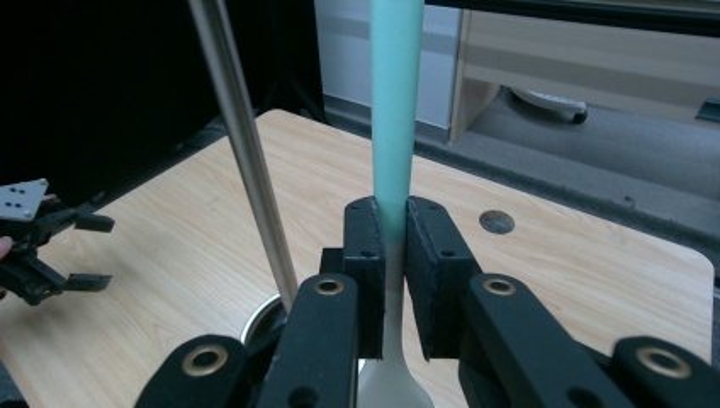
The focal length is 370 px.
Quick one: depth of the teal handle near x=394, y=109?
A. 5 cm
B. 9 cm
-> B. 9 cm
I want to know how far the surface at x=593, y=111 is from the camera.
A. 323 cm
B. 189 cm
-> B. 189 cm
How far off is the surface at x=53, y=293 from whoever took this picture?
A. 63 cm
B. 38 cm
-> B. 38 cm
Give me the range from the camera to the surface at x=586, y=33.
A. 122 cm
B. 254 cm
C. 58 cm
D. 531 cm
-> A. 122 cm
